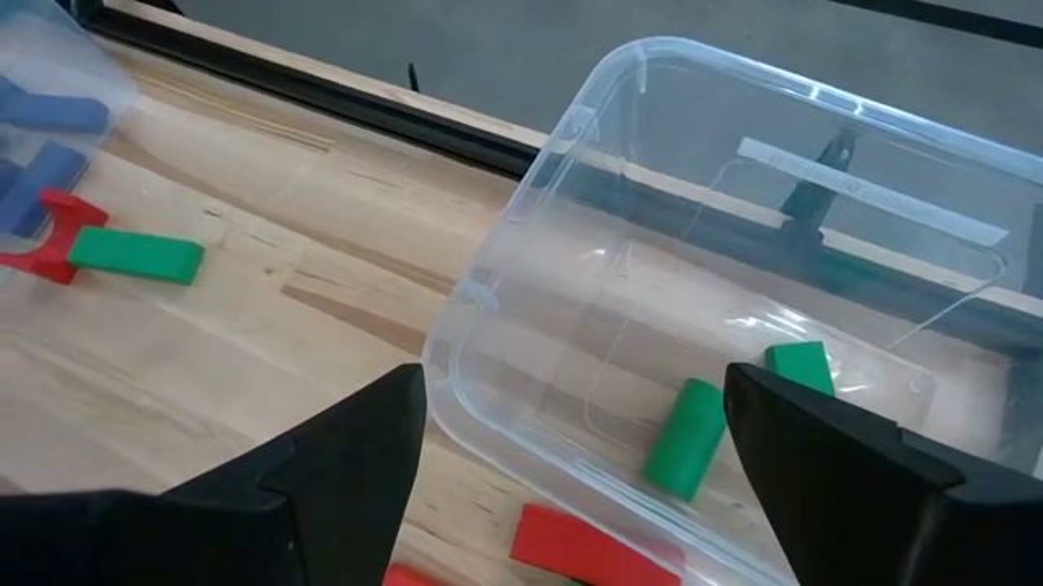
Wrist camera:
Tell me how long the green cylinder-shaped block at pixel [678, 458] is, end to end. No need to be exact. 6 cm or so.
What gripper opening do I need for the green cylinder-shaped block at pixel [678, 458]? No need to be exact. roughly 3 cm
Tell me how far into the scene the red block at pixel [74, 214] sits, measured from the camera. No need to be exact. Depth: 38 cm.
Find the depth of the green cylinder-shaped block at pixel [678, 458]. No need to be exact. Around 29 cm.
